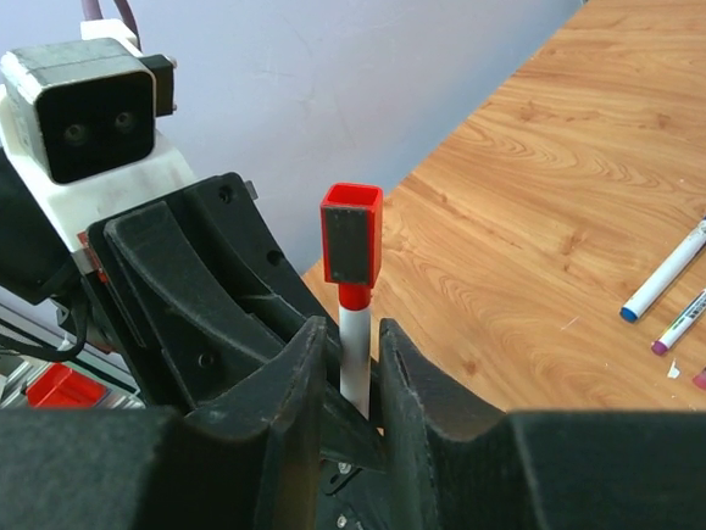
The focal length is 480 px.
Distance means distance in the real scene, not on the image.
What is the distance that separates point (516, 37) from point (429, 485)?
0.885m

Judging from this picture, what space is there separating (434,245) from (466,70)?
0.350m

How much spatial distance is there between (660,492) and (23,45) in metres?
0.700

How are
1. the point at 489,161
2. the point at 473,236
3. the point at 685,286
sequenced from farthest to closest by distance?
the point at 489,161
the point at 473,236
the point at 685,286

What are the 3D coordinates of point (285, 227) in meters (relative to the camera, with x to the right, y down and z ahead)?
(-0.110, -0.062, 0.779)

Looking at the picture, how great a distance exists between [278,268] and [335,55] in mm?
594

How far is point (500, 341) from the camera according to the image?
18.73 inches

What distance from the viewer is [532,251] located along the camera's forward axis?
52.0 centimetres

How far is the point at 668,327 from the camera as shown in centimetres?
38.2

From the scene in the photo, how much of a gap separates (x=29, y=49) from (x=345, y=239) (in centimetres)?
12.9

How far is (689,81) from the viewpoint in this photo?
1.757 ft

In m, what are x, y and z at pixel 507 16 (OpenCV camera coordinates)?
(0.255, -0.409, 0.772)

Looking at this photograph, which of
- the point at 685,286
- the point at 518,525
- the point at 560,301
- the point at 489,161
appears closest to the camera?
the point at 518,525

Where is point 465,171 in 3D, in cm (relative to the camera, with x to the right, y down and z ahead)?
(16.1, -13.5, 67.9)

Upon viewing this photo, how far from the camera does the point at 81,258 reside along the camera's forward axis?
0.569ft

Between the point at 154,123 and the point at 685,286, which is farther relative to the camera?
the point at 685,286

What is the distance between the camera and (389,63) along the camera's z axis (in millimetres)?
728

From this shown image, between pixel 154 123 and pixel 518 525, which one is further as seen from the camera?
pixel 154 123

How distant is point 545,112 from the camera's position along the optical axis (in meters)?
0.650

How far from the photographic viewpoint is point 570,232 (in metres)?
0.507

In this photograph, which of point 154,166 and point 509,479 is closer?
point 509,479

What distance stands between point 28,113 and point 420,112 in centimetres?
69.7

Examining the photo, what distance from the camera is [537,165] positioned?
599 mm
